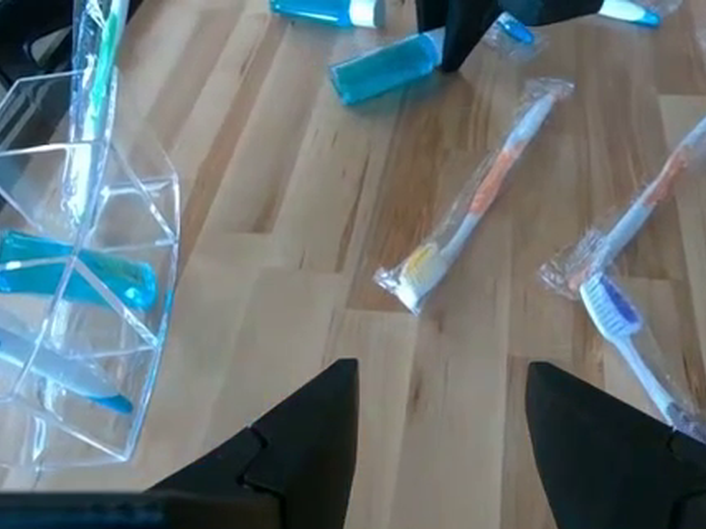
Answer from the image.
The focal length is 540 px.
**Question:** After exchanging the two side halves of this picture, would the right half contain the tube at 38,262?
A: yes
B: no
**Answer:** A: yes

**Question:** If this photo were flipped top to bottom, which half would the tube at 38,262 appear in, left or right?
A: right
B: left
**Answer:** B: left

